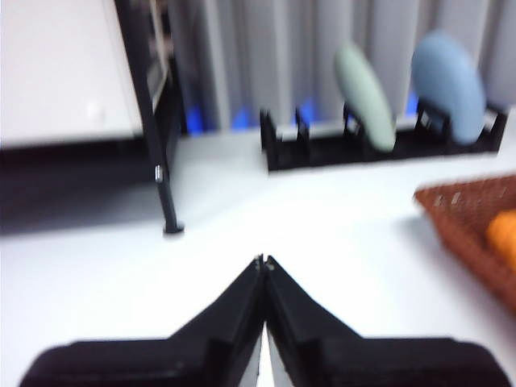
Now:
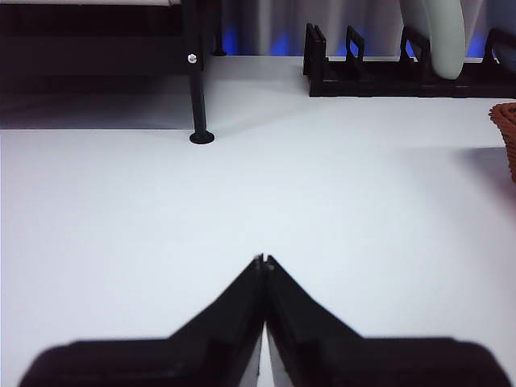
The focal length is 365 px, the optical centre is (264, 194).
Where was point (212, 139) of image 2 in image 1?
[182, 229]
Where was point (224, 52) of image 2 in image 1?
[190, 131]
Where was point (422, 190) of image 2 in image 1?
[366, 266]
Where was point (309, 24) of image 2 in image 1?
[261, 111]
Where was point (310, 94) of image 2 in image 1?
[269, 169]
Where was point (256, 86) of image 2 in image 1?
[220, 166]
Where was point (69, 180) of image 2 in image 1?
[55, 289]
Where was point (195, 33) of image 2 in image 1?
[159, 150]
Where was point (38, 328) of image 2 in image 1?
out of view
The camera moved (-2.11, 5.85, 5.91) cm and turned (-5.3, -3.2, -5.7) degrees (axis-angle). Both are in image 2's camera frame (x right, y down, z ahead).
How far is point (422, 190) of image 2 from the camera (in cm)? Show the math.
Same point in image 1: (366, 266)
Lens distortion: small
Without the rotation = (366, 266) rotated by (5.3, 3.2, 5.7) degrees = (381, 243)
Parallax in y = 243 - 190 = 53 px
Pixels from centre = 243 - 194 = 49 px
Depth = (focal length * move down - pixels from centre * move ahead) / parallax = (365 * 5.85 - 49 * 5.91) / 53 = (2135.25 - 289.59) / 53 = 1845.66 / 53 = 34.8 cm
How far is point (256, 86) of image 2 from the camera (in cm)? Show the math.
Same point in image 1: (220, 166)
Lens distortion: small
Without the rotation = (220, 166) rotated by (5.3, 3.2, 5.7) degrees = (245, 129)
Parallax in y = 129 - 86 = 43 px
Pixels from centre = 129 - 194 = -65 px
Depth = (focal length * move down - pixels from centre * move ahead) / parallax = (365 * 5.85 - (-65) * 5.91) / 43 = (2135.25 - (-384.15)) / 43 = 2519.4 / 43 = 58.6 cm
